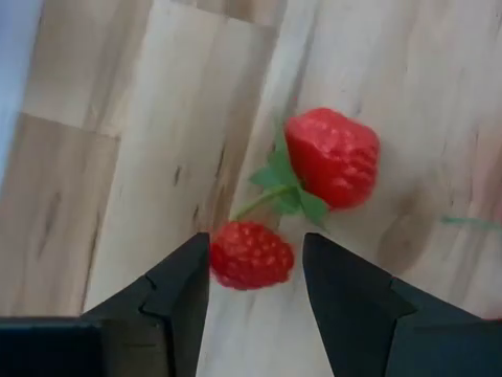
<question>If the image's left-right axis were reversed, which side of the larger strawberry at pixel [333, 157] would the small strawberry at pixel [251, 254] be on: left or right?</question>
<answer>right</answer>
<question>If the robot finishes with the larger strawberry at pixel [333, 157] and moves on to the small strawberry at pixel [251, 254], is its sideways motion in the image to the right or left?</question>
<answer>left</answer>
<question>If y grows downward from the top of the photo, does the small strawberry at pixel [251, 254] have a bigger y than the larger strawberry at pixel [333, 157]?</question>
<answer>yes</answer>
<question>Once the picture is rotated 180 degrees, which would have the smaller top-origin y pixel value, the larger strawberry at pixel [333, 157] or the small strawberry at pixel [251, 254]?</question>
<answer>the small strawberry</answer>
